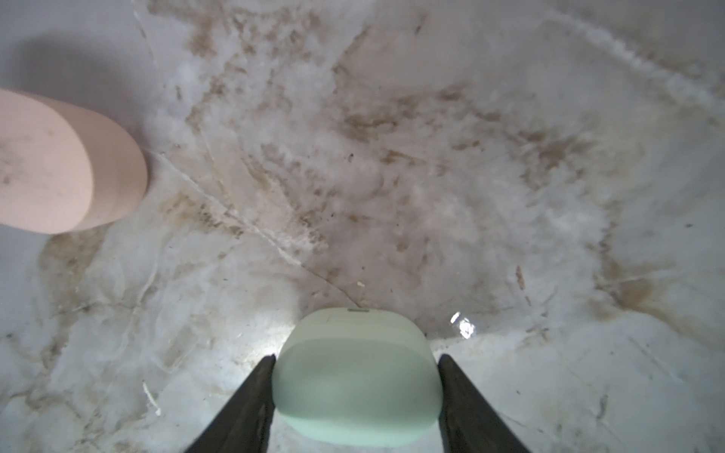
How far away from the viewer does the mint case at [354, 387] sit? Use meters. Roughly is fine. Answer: 0.08 m
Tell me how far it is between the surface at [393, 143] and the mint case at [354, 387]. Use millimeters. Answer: 79 mm
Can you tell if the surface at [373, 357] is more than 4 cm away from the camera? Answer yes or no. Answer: yes
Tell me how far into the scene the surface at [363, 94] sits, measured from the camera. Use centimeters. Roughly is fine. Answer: 9 cm
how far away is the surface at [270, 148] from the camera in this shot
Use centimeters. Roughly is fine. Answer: 10 cm
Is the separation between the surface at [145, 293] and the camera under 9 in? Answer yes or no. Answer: yes
